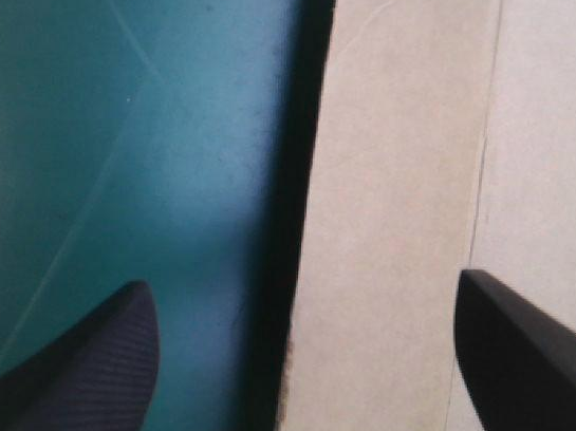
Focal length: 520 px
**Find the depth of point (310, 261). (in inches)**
8.7 inches

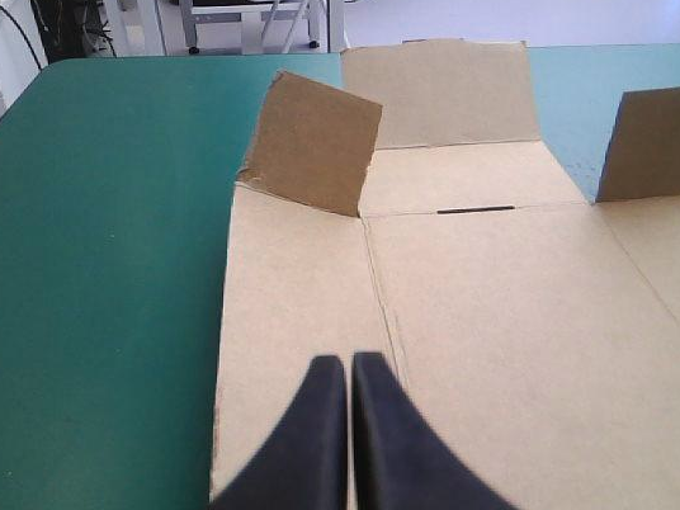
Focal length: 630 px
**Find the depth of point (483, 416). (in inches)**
13.2 inches

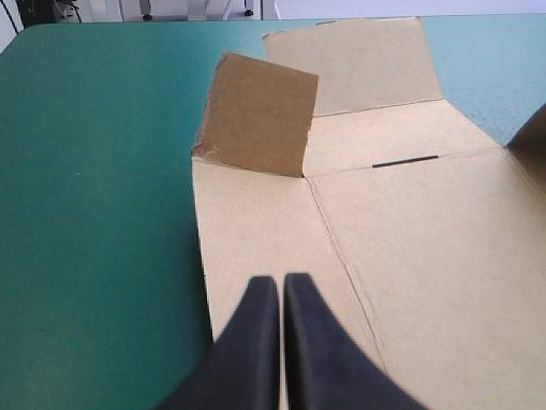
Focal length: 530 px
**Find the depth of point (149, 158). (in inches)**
18.8 inches

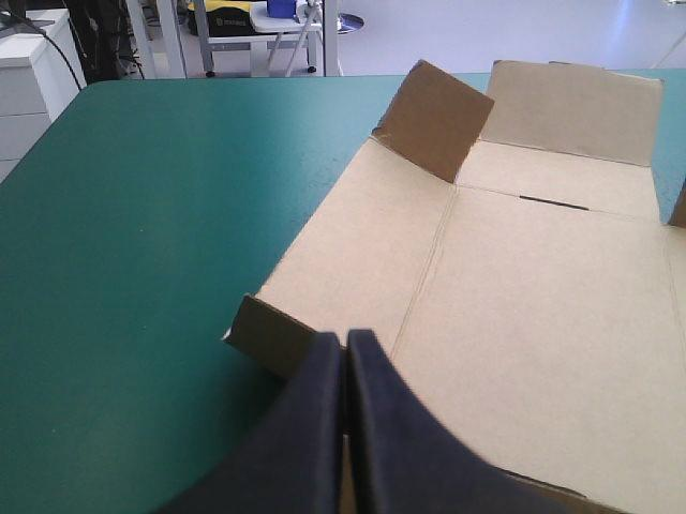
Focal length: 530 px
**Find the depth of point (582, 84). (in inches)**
18.3 inches

